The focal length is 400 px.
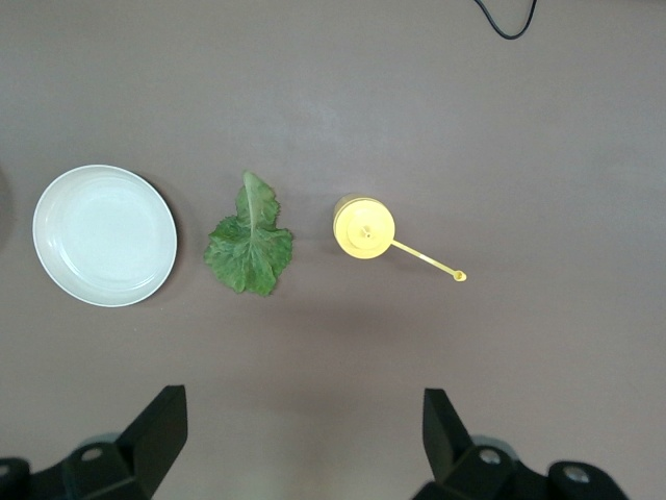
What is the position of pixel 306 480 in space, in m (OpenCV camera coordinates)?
(-0.047, 0.369, 0.645)

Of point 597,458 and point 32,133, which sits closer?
point 32,133

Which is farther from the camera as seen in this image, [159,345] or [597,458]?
[597,458]

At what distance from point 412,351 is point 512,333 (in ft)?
0.503

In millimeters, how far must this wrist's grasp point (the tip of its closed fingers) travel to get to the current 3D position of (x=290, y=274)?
429

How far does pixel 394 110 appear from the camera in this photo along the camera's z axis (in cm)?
55.1

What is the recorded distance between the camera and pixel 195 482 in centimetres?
64.4

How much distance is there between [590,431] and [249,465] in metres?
0.547

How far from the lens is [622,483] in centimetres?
65.1

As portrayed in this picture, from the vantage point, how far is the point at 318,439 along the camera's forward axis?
2.076ft

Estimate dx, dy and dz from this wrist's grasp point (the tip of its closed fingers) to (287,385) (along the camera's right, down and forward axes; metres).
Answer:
(-0.063, 0.146, 0.454)

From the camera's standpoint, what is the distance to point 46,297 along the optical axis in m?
0.590

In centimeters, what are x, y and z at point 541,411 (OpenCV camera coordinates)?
(32.4, 25.2, 62.8)

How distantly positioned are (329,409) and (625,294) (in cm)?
48.1

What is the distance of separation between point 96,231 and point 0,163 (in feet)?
0.523

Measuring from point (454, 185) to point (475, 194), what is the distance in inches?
1.28

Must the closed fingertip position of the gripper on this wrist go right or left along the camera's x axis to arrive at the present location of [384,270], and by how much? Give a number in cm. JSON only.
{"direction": "right", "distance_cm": 8.2}

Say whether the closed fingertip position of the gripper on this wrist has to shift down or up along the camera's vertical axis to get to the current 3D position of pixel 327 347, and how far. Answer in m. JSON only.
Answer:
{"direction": "down", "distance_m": 0.084}

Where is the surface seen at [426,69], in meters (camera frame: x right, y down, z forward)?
(0.123, -0.247, 0.542)

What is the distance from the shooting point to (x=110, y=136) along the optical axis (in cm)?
55.3

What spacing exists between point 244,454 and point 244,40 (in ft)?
2.014

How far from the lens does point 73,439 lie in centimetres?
62.9

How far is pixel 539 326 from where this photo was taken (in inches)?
23.81

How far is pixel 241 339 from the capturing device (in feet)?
1.983
